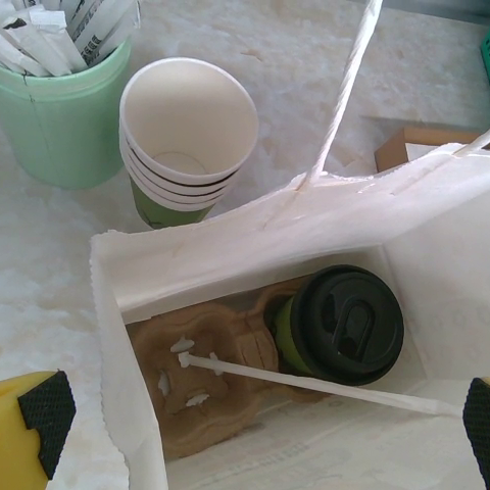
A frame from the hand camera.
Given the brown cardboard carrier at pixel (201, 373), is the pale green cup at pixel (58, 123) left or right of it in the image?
Left

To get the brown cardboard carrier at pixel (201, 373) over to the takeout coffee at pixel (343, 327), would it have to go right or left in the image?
Right

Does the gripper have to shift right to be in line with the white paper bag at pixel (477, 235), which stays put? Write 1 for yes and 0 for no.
1

